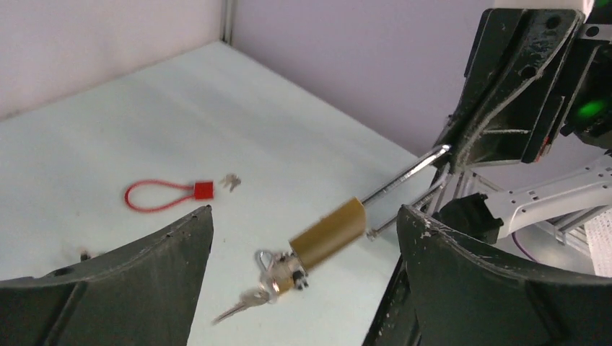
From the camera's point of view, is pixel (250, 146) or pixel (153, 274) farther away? pixel (250, 146)
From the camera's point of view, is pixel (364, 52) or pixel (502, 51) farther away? pixel (364, 52)
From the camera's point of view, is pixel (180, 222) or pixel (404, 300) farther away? pixel (404, 300)
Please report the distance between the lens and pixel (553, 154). 66.5 cm
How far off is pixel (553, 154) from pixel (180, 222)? 79.9 cm
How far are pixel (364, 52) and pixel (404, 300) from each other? 55.9 cm
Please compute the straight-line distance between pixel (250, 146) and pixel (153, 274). 57.2 cm
